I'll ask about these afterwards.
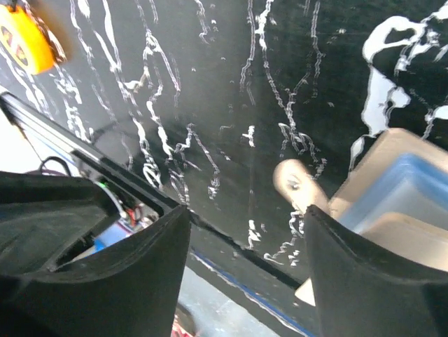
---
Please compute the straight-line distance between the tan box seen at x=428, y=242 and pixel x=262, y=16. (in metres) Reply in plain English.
A string stretched from the tan box seen at x=428, y=242 to pixel x=262, y=16 would measure 0.124 m.
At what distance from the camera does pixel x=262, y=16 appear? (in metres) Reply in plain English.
The estimated depth of pixel x=262, y=16 from the camera is 0.140 m.
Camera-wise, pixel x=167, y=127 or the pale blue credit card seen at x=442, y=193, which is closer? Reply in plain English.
Measured from the camera, the closer of pixel x=167, y=127 and the pale blue credit card seen at x=442, y=193 is the pale blue credit card seen at x=442, y=193.
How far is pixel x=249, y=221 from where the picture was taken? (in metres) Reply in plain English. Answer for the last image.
Judging by eye, pixel x=249, y=221 is 0.255 m from the camera.
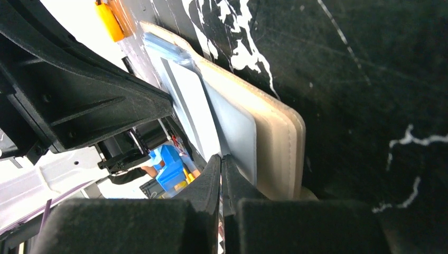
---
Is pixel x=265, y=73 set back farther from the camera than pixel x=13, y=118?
Nope
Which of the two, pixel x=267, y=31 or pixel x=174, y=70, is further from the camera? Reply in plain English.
Of pixel x=267, y=31 and pixel x=174, y=70, the more distant from the viewpoint is pixel x=174, y=70.
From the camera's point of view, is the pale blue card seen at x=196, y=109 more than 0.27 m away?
Nope
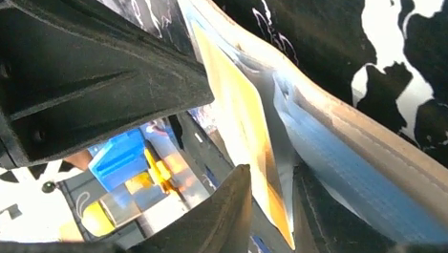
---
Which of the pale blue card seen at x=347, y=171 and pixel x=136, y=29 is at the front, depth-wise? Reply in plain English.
Out of the pale blue card seen at x=347, y=171 and pixel x=136, y=29, closest to the camera is the pale blue card seen at x=347, y=171.
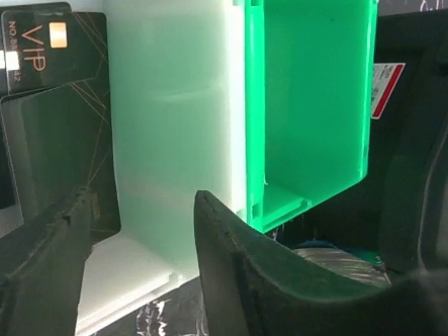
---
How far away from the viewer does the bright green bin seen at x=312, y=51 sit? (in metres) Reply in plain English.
The bright green bin seen at x=312, y=51 appears at a camera distance of 0.278 m.
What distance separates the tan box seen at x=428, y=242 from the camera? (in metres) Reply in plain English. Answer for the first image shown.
The distance from the camera to the tan box seen at x=428, y=242 comes out to 0.119 m.
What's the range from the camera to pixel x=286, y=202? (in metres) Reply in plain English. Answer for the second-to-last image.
Pixel x=286, y=202 has a depth from the camera of 0.145 m.
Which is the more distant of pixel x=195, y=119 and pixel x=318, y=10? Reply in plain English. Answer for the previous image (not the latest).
In terms of distance to the camera, between pixel x=195, y=119 and pixel x=318, y=10 the larger belongs to pixel x=195, y=119.
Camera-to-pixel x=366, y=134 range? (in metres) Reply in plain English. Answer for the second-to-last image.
Pixel x=366, y=134 has a depth from the camera of 0.089 m.
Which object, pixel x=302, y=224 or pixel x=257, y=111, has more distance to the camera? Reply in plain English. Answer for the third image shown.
Checking pixel x=302, y=224 against pixel x=257, y=111, the farther from the camera turns out to be pixel x=257, y=111.
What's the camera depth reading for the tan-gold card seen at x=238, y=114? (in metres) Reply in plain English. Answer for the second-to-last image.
The z-distance from the camera to the tan-gold card seen at x=238, y=114 is 0.149 m.
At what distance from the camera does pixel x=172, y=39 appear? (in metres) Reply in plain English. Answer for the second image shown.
Pixel x=172, y=39 has a depth from the camera of 0.136 m.
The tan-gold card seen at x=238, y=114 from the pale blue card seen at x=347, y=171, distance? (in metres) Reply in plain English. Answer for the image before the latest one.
A straight line from the tan-gold card seen at x=238, y=114 to the pale blue card seen at x=347, y=171 would be 0.058 m long.
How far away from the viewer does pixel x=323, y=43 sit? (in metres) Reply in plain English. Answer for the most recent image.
From where the picture was taken, pixel x=323, y=43 is about 0.273 m away.
